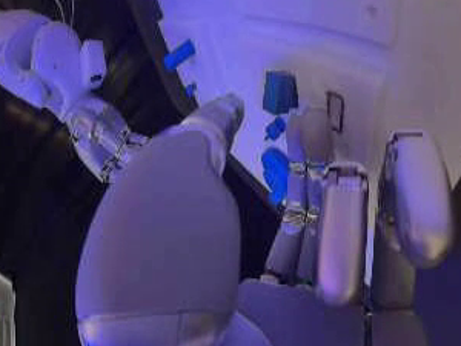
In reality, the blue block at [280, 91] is two centimetres wide.
